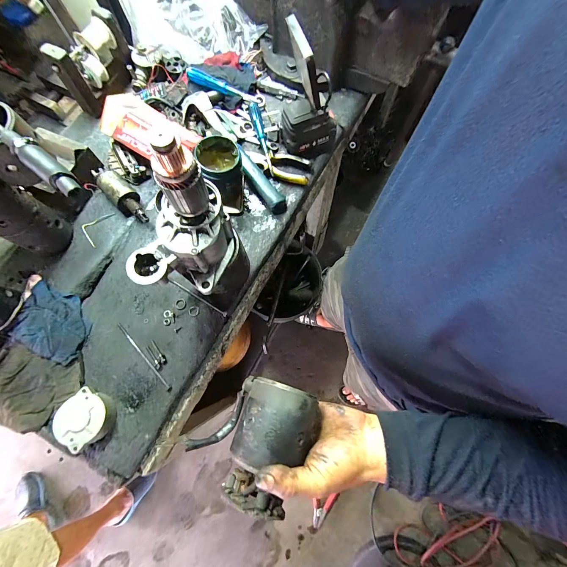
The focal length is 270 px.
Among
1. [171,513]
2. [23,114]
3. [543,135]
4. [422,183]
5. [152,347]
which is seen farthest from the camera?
[171,513]

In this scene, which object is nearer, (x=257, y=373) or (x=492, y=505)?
(x=492, y=505)

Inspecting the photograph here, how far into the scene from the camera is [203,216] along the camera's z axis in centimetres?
38.2

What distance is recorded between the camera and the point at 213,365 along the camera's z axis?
0.561 metres

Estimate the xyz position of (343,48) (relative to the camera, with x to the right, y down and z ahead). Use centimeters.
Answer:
(13.2, -51.5, 60.3)

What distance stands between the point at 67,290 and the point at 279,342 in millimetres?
899

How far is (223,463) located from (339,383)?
621 mm

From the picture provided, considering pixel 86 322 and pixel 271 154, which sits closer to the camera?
pixel 86 322

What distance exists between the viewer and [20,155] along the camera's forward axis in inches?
13.79

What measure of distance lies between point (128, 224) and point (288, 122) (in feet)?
1.319

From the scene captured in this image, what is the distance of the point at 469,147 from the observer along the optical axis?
0.200 m

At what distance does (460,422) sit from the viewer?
0.972 ft

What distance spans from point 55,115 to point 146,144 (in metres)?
0.535

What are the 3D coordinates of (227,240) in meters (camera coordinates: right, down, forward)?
(-0.094, -0.072, 0.459)

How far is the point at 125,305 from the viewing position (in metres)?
0.555

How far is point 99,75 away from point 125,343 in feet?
1.923

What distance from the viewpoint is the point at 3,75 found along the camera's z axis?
1.687 meters

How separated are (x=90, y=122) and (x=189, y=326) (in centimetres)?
54.7

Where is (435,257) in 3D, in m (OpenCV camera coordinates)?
(0.128, -0.022, 0.231)

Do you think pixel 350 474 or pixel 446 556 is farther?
pixel 446 556

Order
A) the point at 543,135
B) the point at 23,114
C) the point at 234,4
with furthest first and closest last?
the point at 23,114 → the point at 234,4 → the point at 543,135

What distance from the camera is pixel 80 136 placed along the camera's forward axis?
0.632 metres

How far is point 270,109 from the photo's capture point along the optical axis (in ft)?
2.207
